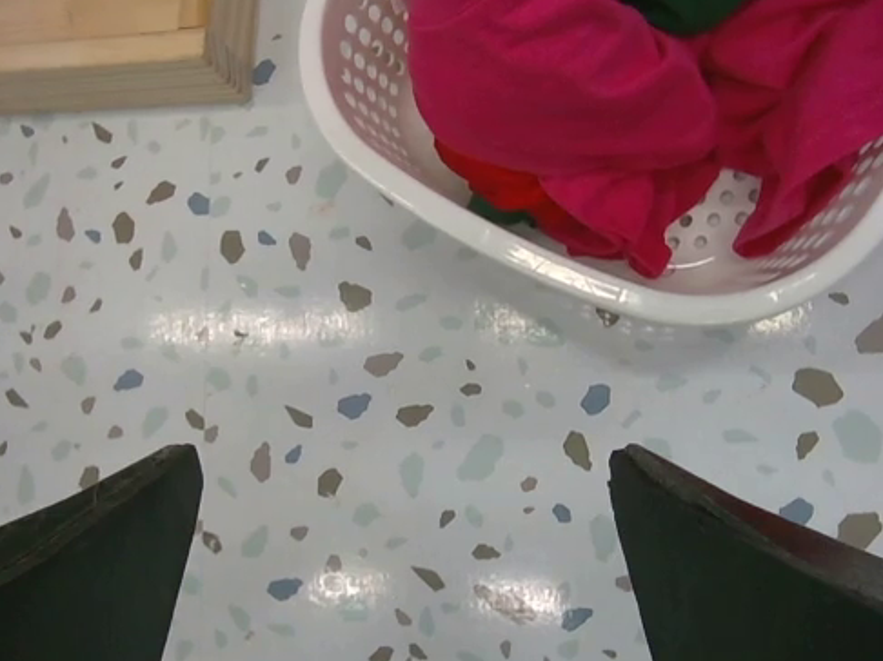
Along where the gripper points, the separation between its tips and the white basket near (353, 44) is 23 cm.
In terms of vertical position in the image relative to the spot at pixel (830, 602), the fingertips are further up.
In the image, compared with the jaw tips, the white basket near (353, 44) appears higher.
